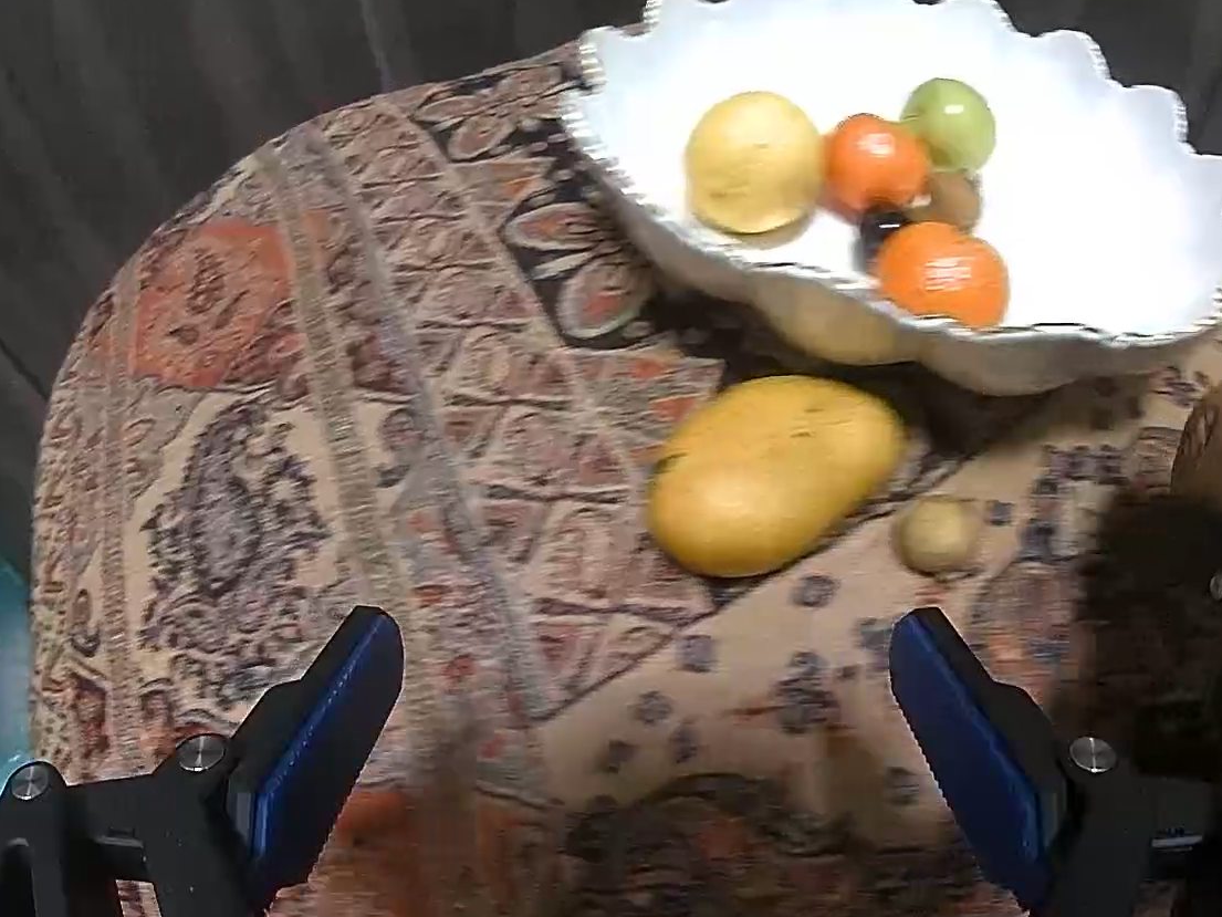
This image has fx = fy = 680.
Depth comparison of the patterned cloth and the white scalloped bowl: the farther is the white scalloped bowl.
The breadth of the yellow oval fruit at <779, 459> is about 0.05 m.
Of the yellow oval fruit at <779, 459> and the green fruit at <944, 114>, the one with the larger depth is the green fruit.
